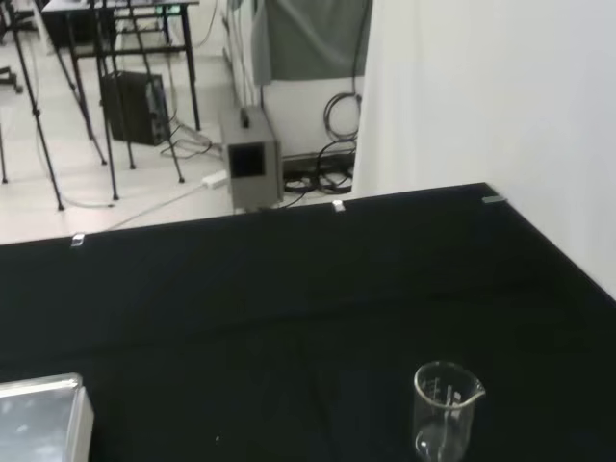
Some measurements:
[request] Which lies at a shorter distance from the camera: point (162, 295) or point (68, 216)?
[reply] Point (162, 295).
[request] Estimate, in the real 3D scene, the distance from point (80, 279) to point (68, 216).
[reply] 1.98 m.
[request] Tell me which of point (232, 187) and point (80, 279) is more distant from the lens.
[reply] Point (232, 187).
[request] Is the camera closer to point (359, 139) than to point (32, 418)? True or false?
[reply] False.
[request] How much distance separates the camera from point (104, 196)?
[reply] 2.96 m.
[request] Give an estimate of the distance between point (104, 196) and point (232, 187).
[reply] 0.83 m.
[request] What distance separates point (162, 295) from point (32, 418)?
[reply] 0.31 m.
